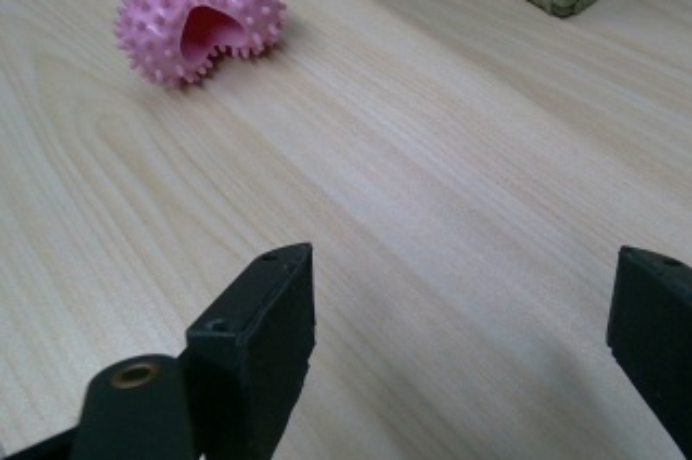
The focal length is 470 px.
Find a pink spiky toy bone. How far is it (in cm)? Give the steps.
Position in the image: (187, 18)
Edges: (116, 32), (280, 32)
Size in the image = 280 - 116 = 164 px
True size: about 5.4 cm
Depth = focal length * true size / size in the image = 470 * 5.4 / 164 = 15.5 cm
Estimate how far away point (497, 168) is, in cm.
15.1
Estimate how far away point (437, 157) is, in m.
0.15
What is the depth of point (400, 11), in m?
0.19
